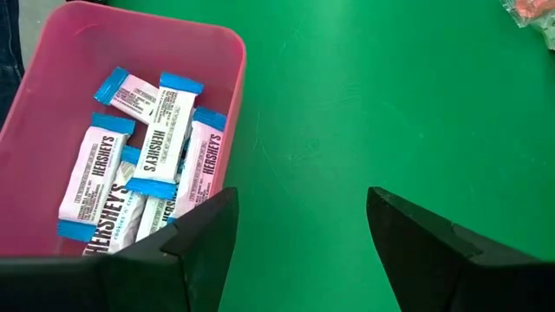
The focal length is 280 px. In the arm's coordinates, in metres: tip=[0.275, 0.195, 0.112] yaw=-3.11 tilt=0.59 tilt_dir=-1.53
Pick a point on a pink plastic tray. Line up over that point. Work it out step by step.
Pink plastic tray: at (99, 38)
Where the gripper would land: (291, 212)
Offset right in the image ≈ -0.138 m
Offset up in the image ≈ 0.120 m
Image right, in the arm's axes = (cos(yaw), sin(yaw)) = (cos(-3.11), sin(-3.11)) = (-1.000, -0.032)
Image up, in the arm's axes = (-sin(yaw), cos(yaw)) = (0.032, -1.000)
Move = offset right × image right + offset up × image up = -0.138 × (-1.000, -0.032) + 0.120 × (0.032, -1.000) = (0.142, -0.116) m
Target = tip + move = (0.275, 0.195) + (0.142, -0.116) = (0.417, 0.079) m
Distance to move = √(0.142² + (-0.116)²) = 0.183 m
Lined up before moving (within 0.02 m)? 0.183 ≥ 0.02, so no
